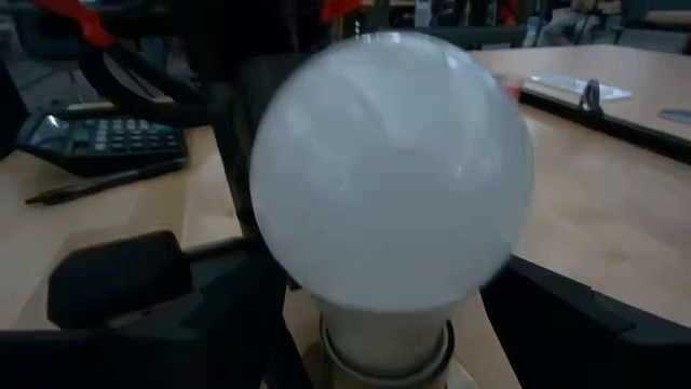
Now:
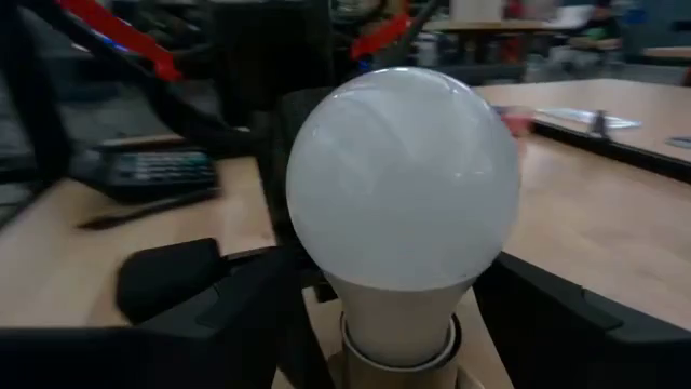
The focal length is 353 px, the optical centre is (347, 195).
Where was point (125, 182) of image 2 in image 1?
[82, 153]
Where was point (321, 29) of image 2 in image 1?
moved
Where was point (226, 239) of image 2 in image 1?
[187, 219]
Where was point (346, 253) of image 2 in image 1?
moved
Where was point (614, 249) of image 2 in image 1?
[595, 232]
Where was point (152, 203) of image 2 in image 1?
[112, 176]
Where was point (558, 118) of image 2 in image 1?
[551, 87]
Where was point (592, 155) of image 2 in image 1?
[582, 128]
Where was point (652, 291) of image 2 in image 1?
[628, 278]
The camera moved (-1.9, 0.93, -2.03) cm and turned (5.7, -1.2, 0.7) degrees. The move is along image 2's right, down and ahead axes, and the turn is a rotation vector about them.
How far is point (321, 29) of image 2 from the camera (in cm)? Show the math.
Same point in image 1: it moved, so can't triangulate
Estimated depth: about 17.0 cm
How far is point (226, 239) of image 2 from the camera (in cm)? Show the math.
Same point in image 1: (187, 219)
Lens distortion: small
With the camera's turn undone = (187, 219) rotated by (-5.7, 1.2, -0.7) degrees = (194, 256)
Parallax in x = 194 - 226 = -32 px
Pixels from centre = 194 - 347 = -153 px
Depth = (focal length * move right - pixels from centre * move ahead) / parallax = (353 * (-1.9) - (-153) * (-2.03)) / (-32) = (-670.7 - 310.59) / (-32) = -981.29 / (-32) = 30.7 cm
